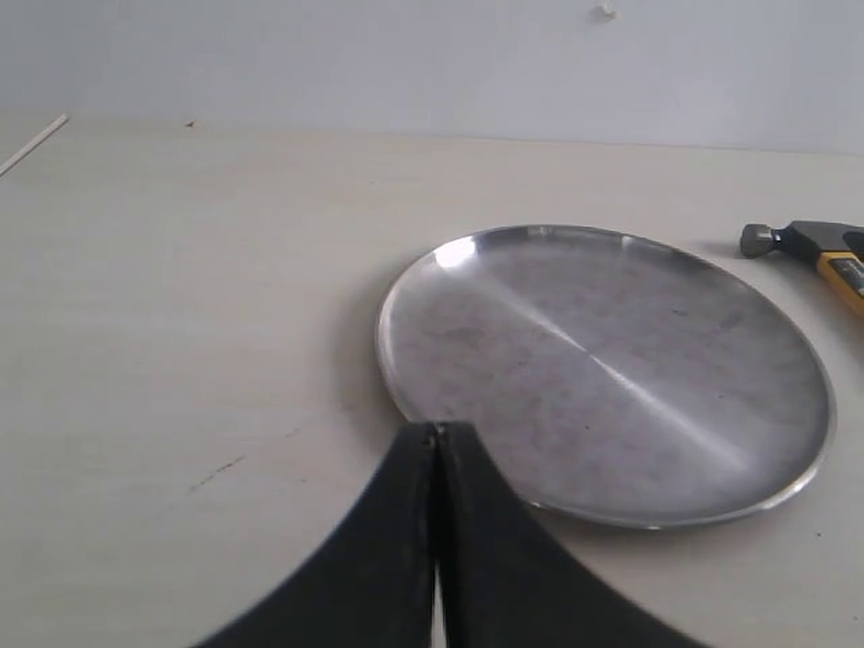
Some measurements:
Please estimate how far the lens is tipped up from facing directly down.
52°
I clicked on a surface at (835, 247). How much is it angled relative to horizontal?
3°
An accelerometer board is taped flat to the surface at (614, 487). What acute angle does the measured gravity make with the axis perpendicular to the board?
1°
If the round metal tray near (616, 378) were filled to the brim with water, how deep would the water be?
0.5 inches
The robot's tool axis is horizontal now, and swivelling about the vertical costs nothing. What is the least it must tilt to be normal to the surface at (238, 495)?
90°
